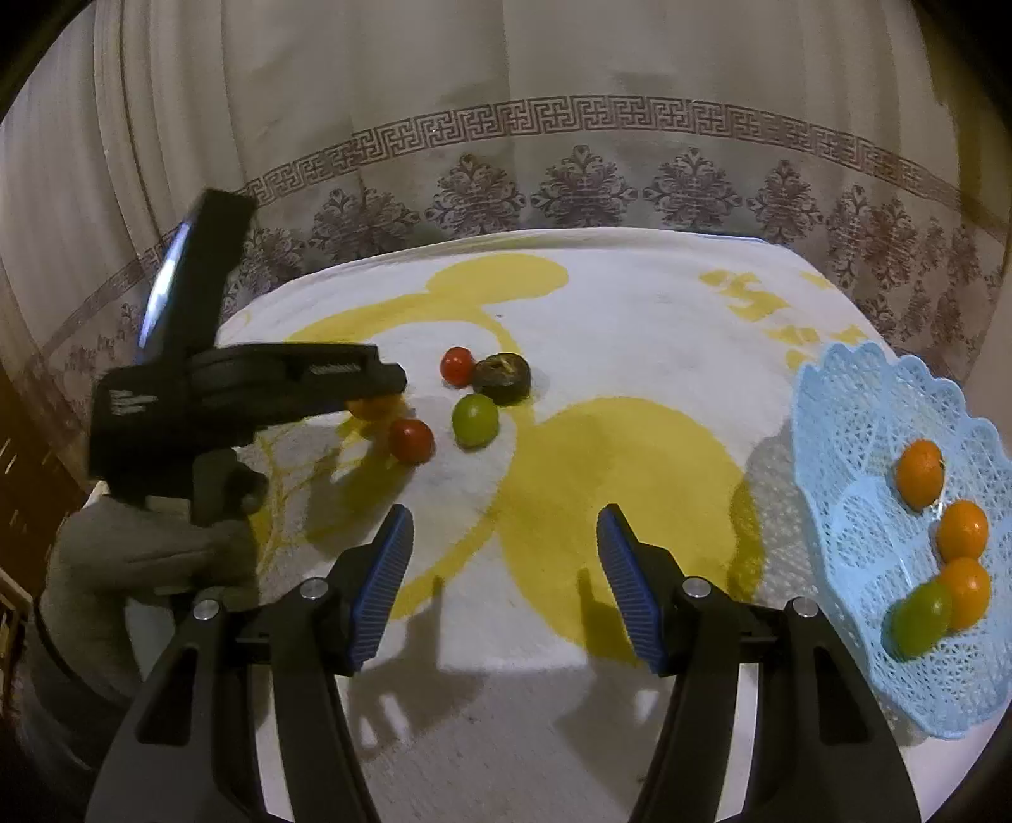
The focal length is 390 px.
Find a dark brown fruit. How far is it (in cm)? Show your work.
Position in the image: (500, 375)
Edges: (472, 378), (530, 378)
Span in pixels = 530 - 472 = 58 px
Real span ≈ 3.9 cm
Distance from the camera = focal length · real span / span in pixels = 390 · 3.9 / 58 = 26.2 cm
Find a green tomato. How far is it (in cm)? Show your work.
Position in the image: (475, 415)
Edges: (473, 393), (477, 446)
Span in pixels = √((477 - 473)² + (446 - 393)²) = 53 px
Real span ≈ 3.1 cm
Distance from the camera = focal length · real span / span in pixels = 390 · 3.1 / 53 = 22.8 cm
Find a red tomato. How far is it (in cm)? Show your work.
Position in the image: (458, 364)
Edges: (452, 385), (461, 347)
Span in pixels = √((461 - 452)² + (385 - 347)²) = 39 px
Real span ≈ 2.8 cm
Distance from the camera = focal length · real span / span in pixels = 390 · 2.8 / 39 = 28.0 cm
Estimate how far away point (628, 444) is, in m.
0.211
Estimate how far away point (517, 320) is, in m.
0.319
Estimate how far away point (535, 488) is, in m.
0.204
